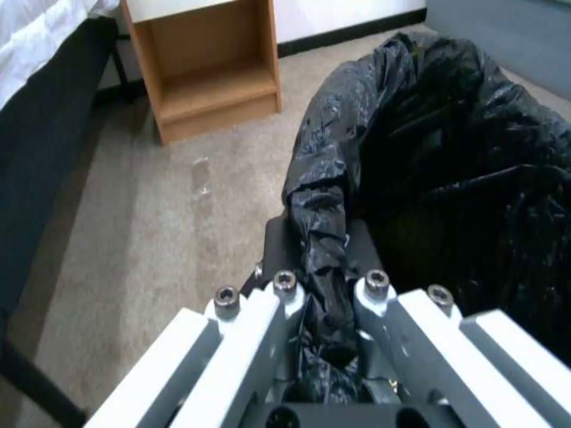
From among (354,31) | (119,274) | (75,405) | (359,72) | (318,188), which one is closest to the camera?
(318,188)

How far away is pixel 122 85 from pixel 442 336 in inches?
52.20

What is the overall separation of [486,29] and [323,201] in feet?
4.152

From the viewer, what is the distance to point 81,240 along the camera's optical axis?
2.256 ft

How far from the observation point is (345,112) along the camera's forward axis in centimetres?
12.1

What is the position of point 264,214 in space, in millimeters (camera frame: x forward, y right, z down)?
(688, -48, 4)

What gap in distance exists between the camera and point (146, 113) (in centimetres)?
106.2

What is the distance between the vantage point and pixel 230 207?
71.2cm

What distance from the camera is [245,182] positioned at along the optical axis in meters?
0.765

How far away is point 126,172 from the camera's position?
84.3 cm

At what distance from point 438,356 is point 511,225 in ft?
0.587

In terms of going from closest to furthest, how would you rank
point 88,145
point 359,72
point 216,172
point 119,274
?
1. point 359,72
2. point 119,274
3. point 216,172
4. point 88,145

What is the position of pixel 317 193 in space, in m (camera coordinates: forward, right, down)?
(0.106, 0.012, -0.005)

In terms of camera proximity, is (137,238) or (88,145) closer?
(137,238)

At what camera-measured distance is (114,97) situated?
116.0 cm

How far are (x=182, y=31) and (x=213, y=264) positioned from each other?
2.447 feet

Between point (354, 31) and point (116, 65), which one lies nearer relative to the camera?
point (116, 65)

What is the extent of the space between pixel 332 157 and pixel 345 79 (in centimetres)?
4.0

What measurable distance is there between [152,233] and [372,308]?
68.4cm

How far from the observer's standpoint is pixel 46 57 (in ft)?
1.370

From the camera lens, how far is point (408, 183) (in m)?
0.190

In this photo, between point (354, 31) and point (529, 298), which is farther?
point (354, 31)

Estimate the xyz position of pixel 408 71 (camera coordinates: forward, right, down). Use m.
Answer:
(0.147, 0.063, -0.054)
